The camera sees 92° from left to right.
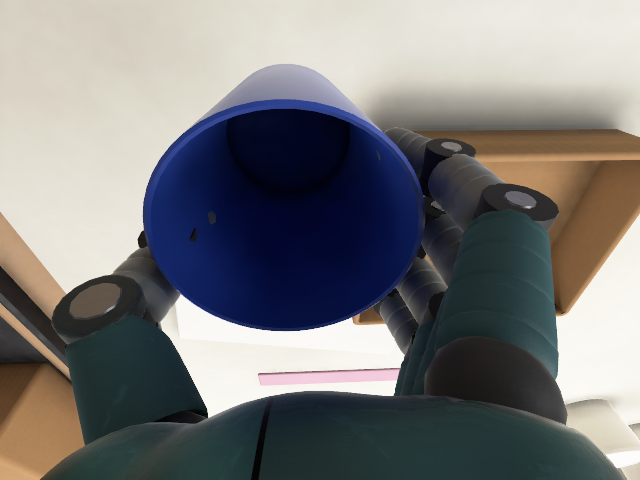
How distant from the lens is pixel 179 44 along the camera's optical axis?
0.260m

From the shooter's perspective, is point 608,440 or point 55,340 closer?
point 55,340

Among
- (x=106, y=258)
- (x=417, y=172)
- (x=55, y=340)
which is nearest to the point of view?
(x=417, y=172)

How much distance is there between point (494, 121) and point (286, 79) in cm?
29.3

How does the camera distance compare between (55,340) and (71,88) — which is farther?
(55,340)

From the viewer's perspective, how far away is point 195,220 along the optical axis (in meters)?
0.122

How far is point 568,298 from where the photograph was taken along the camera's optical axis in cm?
38.7

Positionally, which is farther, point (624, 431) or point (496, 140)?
point (624, 431)

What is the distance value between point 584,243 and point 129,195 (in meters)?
0.532

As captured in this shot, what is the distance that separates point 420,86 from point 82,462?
329 millimetres

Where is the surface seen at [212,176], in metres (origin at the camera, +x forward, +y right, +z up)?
(0.146, -0.051, 0.030)

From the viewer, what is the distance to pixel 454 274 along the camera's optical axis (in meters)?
0.067

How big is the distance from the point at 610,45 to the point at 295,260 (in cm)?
35.2

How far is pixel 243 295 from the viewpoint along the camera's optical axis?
12.4cm

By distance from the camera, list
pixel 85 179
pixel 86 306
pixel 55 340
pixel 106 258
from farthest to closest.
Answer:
pixel 55 340
pixel 106 258
pixel 85 179
pixel 86 306

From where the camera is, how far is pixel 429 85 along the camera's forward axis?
0.290 meters

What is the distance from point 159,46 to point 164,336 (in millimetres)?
273

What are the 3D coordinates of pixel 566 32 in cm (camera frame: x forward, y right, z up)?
(26.7, 21.4, 18.0)

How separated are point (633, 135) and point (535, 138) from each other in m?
0.105

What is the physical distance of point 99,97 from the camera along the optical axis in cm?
28.4

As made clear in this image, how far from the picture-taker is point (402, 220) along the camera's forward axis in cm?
10.8

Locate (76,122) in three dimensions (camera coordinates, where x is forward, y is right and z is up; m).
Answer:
(0.297, -0.235, 0.113)

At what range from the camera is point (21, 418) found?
1.787 ft
